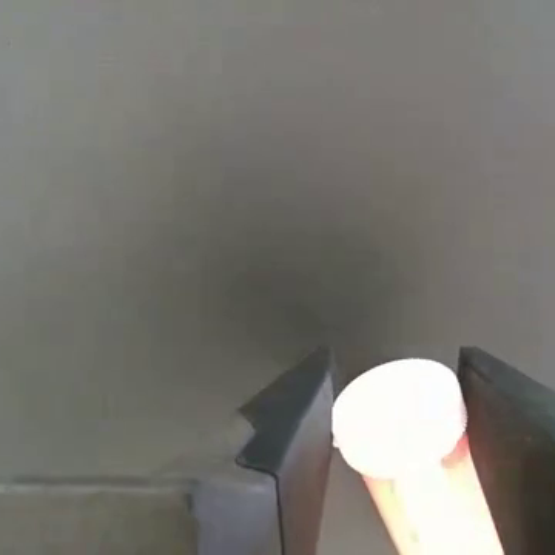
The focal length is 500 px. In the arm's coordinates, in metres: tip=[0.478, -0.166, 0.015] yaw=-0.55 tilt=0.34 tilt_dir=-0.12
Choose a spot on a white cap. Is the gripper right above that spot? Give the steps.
White cap: at (395, 417)
Where the gripper would land: (395, 369)
Error right in the picture ≈ -0.006 m
Error up in the picture ≈ -0.004 m
Picture right, in the arm's axes = (cos(yaw), sin(yaw)) = (cos(-0.55), sin(-0.55)) = (0.853, -0.523)
Picture up, in the arm's axes = (-sin(yaw), cos(yaw)) = (0.523, 0.853)
Move = error right * picture right + error up * picture up = -0.006 * (0.853, -0.523) + (-0.004) * (0.523, 0.853) = (-0.007, 0.000) m
New position = tip + move = (0.478, -0.166) + (-0.007, 0.000) = (0.471, -0.166) m
Distance to move = sqrt((-0.007)^2 + 0.000^2) = 0.007 m
Lined up (within 0.02 m)? 0.007 < 0.02, so yes
